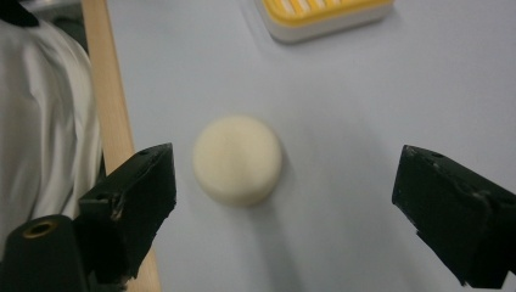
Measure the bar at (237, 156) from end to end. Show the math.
Actual size ≈ 6.4 cm
Endpoints: (237, 116), (237, 206)
Size in pixels = 206 - 116 = 90 px
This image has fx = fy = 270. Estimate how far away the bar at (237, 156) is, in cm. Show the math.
Distance = focal length × actual size / size in pixels = 270 × 6.4 / 90 = 19.2 cm
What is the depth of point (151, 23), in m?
0.273
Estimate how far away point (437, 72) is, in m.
0.253
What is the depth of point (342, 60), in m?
0.257
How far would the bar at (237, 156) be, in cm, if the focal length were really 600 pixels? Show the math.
Distance = focal length × actual size / size in pixels = 600 × 6.4 / 90 = 42.7 cm
